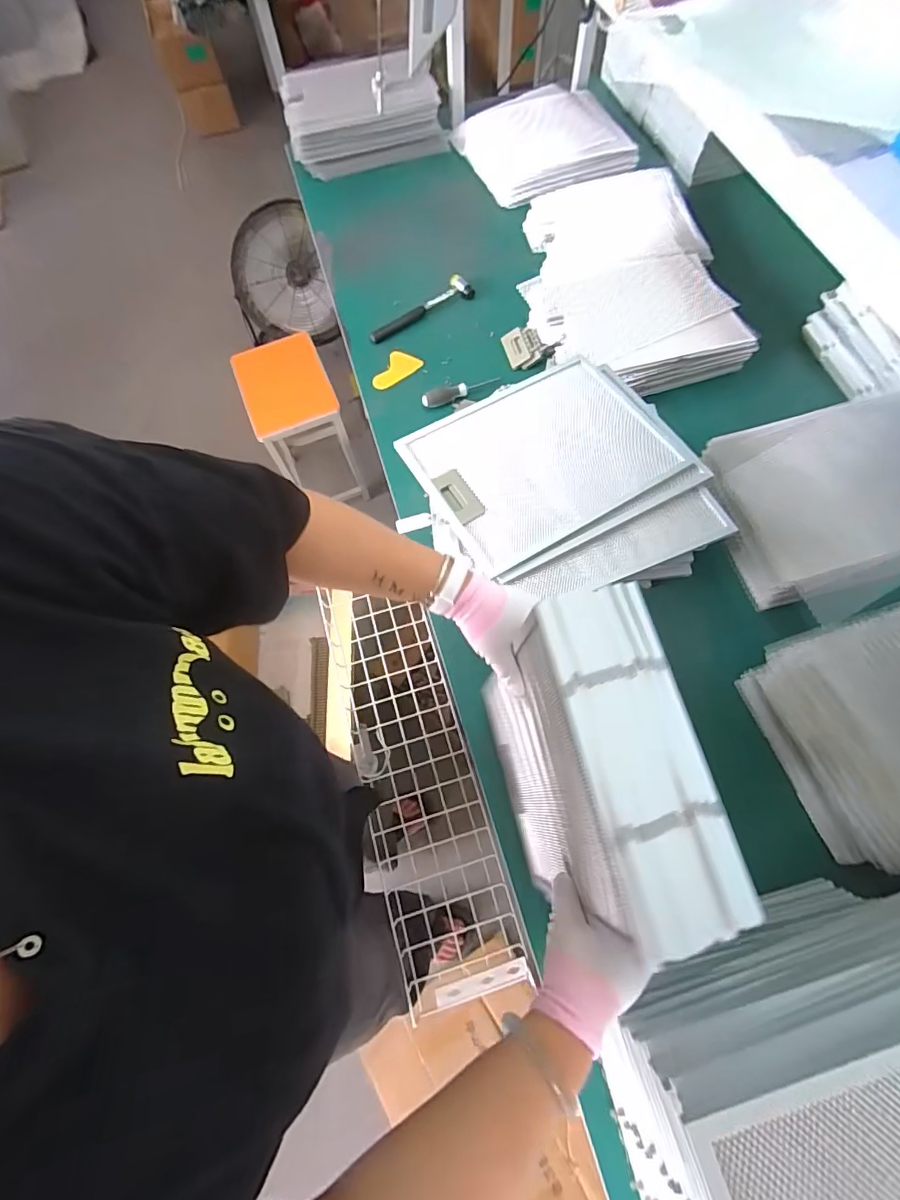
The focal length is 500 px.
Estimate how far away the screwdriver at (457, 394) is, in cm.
93.8
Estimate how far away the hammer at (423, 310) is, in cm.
103.1
